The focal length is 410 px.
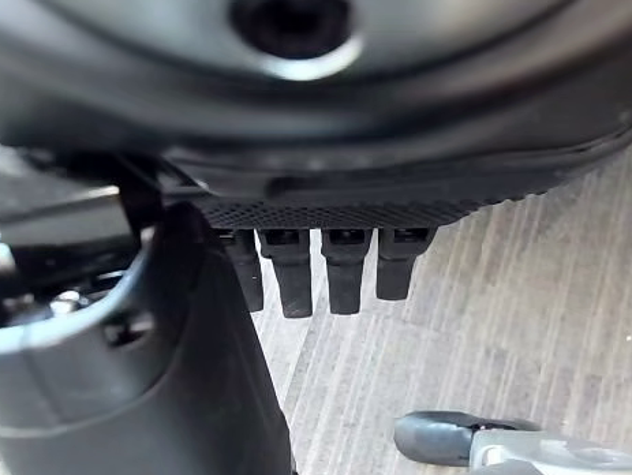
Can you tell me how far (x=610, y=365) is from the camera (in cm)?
55.4

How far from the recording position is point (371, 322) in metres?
0.600

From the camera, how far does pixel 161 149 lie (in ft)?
0.182

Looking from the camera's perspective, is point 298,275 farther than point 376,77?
Yes

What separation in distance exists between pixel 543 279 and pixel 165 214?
0.612 metres

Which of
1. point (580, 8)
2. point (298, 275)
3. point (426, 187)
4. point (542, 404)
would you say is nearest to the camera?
point (580, 8)

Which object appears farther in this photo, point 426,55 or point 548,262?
point 548,262

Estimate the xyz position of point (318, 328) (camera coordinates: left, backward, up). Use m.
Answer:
(-0.004, -0.614, -0.138)

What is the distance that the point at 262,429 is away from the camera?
7.5 cm

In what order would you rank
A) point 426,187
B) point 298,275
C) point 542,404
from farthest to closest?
1. point 542,404
2. point 298,275
3. point 426,187

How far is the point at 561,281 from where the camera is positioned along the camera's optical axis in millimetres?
572

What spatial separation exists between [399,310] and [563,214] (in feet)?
0.920

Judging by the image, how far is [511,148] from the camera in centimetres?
6.1

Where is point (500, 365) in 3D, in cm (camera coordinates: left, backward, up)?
(-25.3, -54.9, -17.6)

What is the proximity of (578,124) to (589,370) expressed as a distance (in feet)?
2.066

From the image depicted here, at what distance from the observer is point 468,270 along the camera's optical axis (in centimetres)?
58.8

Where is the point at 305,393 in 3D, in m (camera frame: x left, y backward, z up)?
(0.016, -0.599, -0.233)

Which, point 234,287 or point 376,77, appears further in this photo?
point 234,287

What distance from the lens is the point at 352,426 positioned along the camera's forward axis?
57.0 cm

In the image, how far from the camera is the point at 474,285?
22.87 inches

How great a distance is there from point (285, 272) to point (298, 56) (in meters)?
0.106

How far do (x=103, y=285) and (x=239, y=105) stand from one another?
31 mm

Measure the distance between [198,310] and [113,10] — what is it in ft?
0.126
